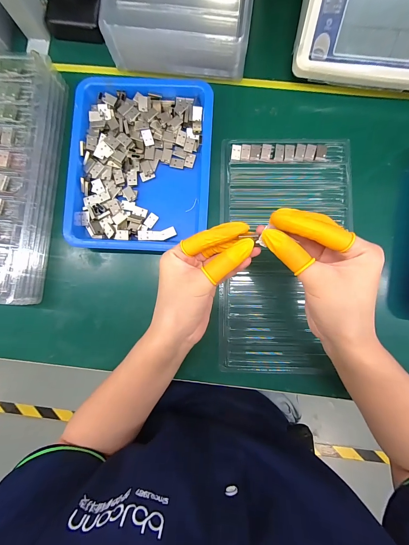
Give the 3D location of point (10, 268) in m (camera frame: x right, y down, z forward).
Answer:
(-0.215, -0.005, 0.285)

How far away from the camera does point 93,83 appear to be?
31.8 cm

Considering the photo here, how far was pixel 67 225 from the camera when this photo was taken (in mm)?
311

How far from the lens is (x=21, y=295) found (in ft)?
0.975

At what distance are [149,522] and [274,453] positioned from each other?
0.496 ft

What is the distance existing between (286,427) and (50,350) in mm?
388

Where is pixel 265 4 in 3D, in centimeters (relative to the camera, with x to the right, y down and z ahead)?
(8.9, -38.7, 36.1)

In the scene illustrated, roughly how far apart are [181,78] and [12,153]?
0.755ft

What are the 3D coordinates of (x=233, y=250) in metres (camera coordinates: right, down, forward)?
(0.025, -0.019, 0.220)

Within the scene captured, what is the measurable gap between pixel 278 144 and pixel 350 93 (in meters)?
0.109

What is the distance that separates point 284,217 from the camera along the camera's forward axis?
20.0 centimetres

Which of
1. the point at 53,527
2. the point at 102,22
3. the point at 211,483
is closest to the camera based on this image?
the point at 53,527

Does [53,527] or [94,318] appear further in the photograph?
[94,318]

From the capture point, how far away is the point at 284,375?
1.030ft

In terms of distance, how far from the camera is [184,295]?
0.731 feet

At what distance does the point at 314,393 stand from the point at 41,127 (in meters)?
0.465

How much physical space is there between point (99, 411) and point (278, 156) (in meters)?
0.368

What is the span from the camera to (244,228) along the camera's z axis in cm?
22.1

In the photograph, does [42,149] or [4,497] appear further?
[42,149]

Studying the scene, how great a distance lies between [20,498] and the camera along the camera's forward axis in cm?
22.0

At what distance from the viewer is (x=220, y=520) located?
195mm

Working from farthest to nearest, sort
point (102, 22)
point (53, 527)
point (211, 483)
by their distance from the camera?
point (102, 22), point (211, 483), point (53, 527)

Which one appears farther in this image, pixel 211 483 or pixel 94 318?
pixel 94 318
